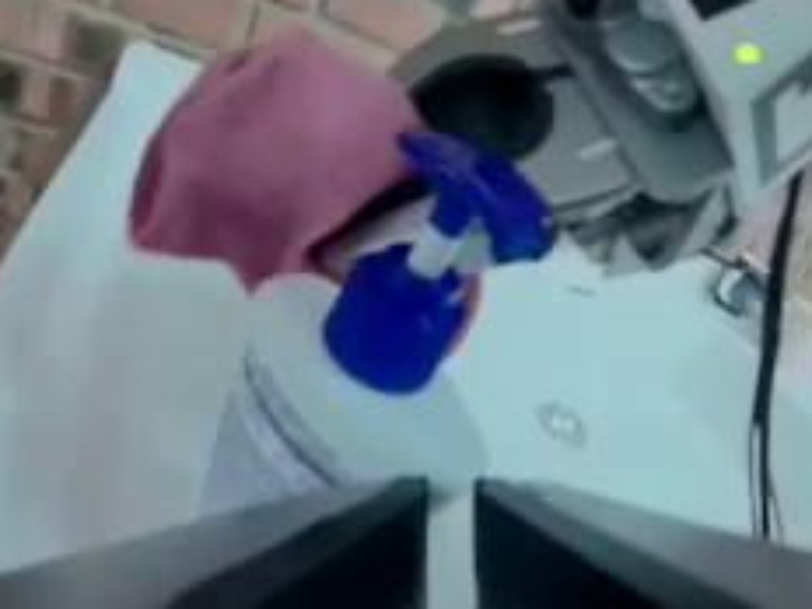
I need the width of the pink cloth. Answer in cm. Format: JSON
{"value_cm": 5.8}
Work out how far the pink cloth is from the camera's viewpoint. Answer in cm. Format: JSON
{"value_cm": 13.8}
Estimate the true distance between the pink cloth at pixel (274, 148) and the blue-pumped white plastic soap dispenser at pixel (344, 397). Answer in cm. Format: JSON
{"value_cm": 6.8}
